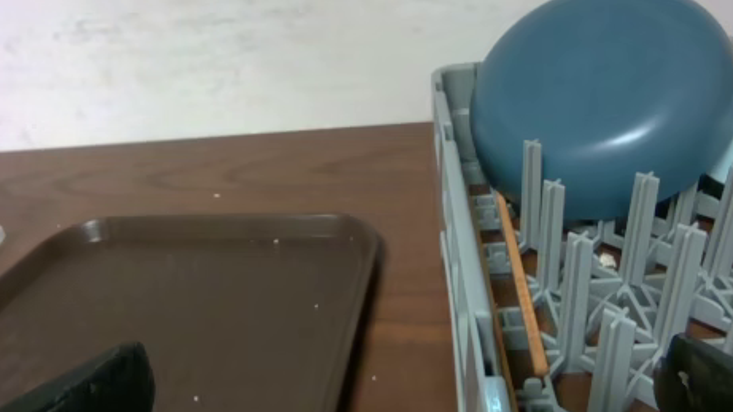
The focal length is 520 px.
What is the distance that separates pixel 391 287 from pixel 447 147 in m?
0.111

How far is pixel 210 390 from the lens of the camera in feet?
1.024

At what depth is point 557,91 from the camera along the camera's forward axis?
0.356m

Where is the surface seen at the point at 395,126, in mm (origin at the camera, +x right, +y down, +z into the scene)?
(35, -94, 610)

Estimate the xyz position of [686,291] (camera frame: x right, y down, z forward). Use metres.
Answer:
(0.162, 0.044, 0.252)

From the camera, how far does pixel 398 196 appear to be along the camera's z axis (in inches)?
18.76

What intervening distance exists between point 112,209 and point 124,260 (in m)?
0.111

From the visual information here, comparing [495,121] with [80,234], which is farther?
[80,234]

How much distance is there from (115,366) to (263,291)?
0.300 meters

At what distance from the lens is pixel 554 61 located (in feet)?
1.207

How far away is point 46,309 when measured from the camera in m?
0.401

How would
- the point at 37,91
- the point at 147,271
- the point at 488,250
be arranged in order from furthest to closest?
the point at 37,91
the point at 147,271
the point at 488,250

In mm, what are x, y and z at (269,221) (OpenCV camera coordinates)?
(-83, 13, 451)

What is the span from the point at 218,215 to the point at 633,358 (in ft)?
1.138

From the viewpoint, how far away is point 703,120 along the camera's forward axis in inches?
12.28

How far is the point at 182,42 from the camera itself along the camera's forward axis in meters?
0.601

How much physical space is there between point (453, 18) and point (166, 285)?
38.4 cm

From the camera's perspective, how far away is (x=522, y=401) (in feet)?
0.841

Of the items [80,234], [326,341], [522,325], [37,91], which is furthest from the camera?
[37,91]

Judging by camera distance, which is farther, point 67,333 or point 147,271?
point 147,271

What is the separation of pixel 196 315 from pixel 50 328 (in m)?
0.108

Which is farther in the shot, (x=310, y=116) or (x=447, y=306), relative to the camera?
(x=310, y=116)

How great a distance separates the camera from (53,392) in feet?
0.248
